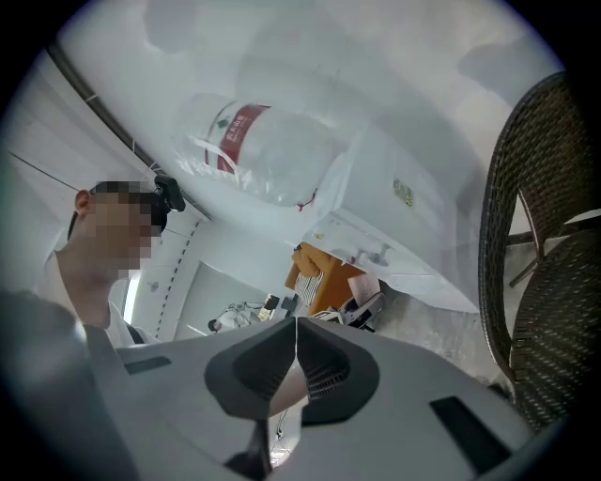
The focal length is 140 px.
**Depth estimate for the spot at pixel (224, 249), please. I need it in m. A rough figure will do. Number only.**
2.9

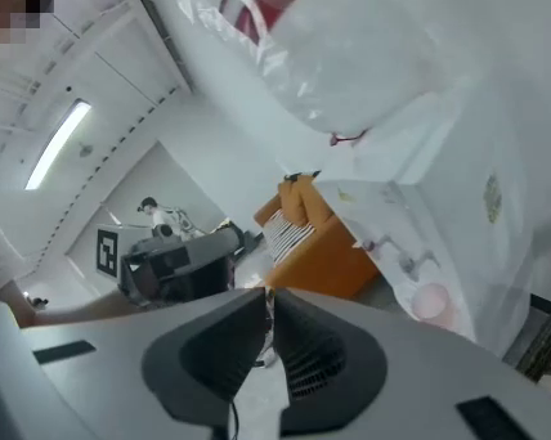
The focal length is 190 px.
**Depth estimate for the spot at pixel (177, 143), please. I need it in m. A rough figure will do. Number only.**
2.7

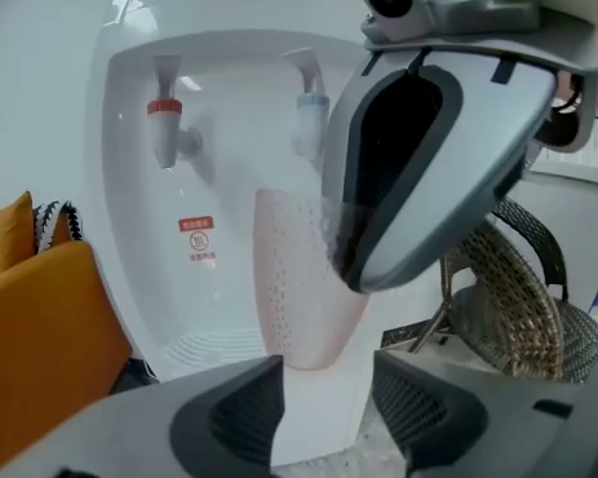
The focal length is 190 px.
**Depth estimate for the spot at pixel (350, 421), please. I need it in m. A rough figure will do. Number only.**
0.3

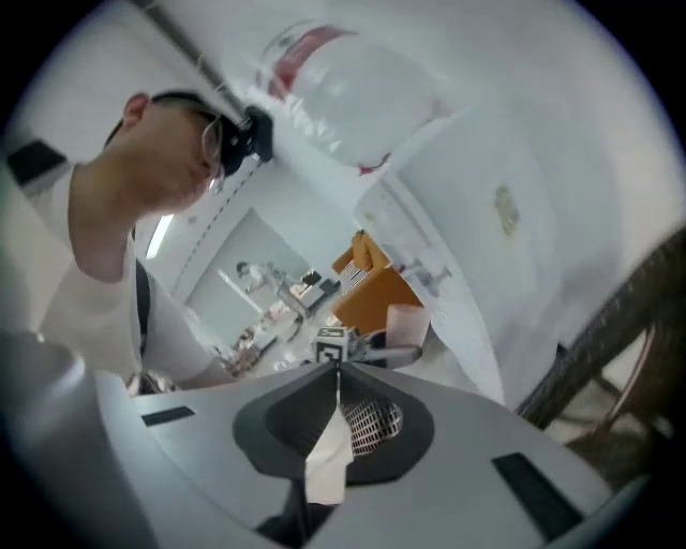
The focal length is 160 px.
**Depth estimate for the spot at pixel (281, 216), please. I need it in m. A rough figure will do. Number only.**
2.8

